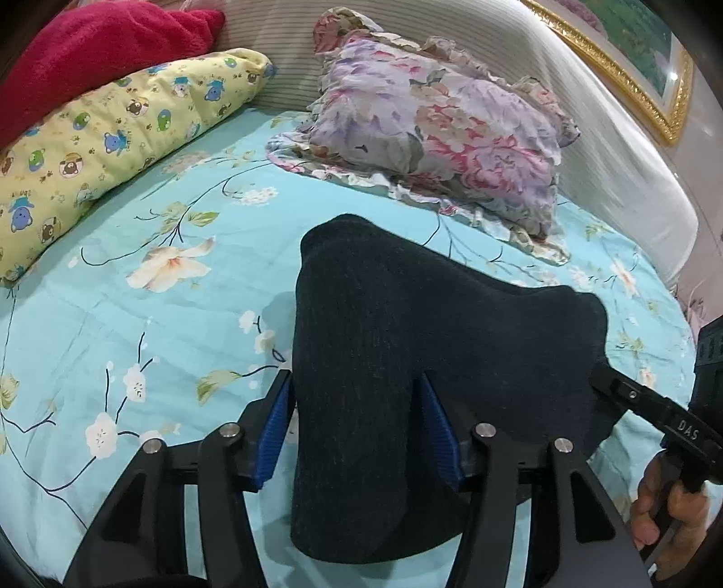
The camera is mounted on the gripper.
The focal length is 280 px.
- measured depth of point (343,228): 157 mm
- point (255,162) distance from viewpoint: 322 mm
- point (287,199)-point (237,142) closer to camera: point (287,199)
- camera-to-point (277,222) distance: 256 mm
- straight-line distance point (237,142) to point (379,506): 450 mm
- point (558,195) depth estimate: 418 mm
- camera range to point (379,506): 83 mm
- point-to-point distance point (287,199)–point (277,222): 44 mm
